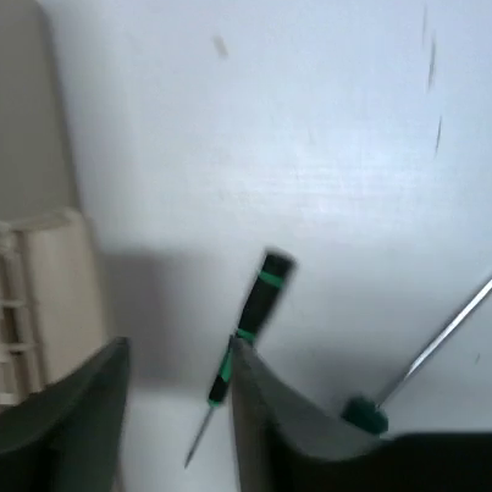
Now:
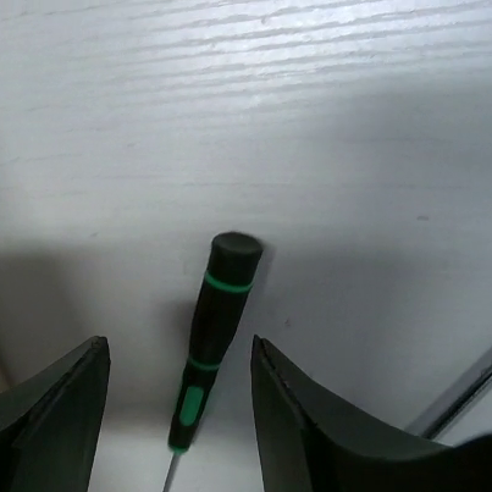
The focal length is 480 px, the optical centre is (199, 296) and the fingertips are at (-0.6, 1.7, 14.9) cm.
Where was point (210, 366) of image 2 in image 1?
[247, 334]
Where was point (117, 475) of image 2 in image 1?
[159, 430]
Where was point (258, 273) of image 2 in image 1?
[292, 276]
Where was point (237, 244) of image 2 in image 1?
[281, 253]
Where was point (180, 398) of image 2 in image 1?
[224, 359]
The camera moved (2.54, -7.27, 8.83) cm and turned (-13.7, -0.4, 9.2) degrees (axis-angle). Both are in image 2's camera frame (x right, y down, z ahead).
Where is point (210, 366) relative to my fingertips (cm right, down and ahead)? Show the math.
In image 1: (247, 334)
Lens distortion: small
Without the rotation = (247, 334) rotated by (13.7, 0.4, -9.2) degrees = (247, 210)
Disparity in y = 210 - 366 = -156 px
Pixels from centre = 210 - 296 = -86 px
Depth = (focal length · move down - pixels from centre · move ahead) / disparity = (480 · (-7.27) - (-86) · 8.83) / (-156) = (-3489.6 - (-759.38)) / (-156) = -2730.22 / (-156) = 17.5 cm
Right of the camera = (x - centre x) · depth / focal length = (210 - 199) · 17.5 / 480 = 0.4 cm
Down from the camera = (y - centre y) · depth / focal length = (366 - 296) · 17.5 / 480 = 2.6 cm
Offset = (right, down, depth) - fingertips = (0.4, 2.6, 17.5) - (-0.6, 1.7, 14.9) = (1.0, 0.9, 2.6) cm
If I closed now, would that point be between the fingertips? no
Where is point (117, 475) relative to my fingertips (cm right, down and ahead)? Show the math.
In image 1: (159, 430)
Lens distortion: small
Without the rotation = (159, 430) rotated by (13.7, 0.4, -9.2) degrees = (176, 317)
Disparity in y = 317 - 475 = -158 px
Pixels from centre = 317 - 296 = 21 px
Depth = (focal length · move down - pixels from centre · move ahead) / disparity = (480 · (-7.27) - 21 · 8.83) / (-158) = (-3489.6 - 185.43) / (-158) = -3675.03 / (-158) = 23.3 cm
Right of the camera = (x - centre x) · depth / focal length = (117 - 199) · 23.3 / 480 = -4.0 cm
Down from the camera = (y - centre y) · depth / focal length = (475 - 296) · 23.3 / 480 = 8.7 cm
Offset = (right, down, depth) - fingertips = (-4.0, 8.7, 23.3) - (-0.6, 1.7, 14.9) = (-3.4, 7.0, 8.4) cm
If I closed now, would that point be between the fingertips? no
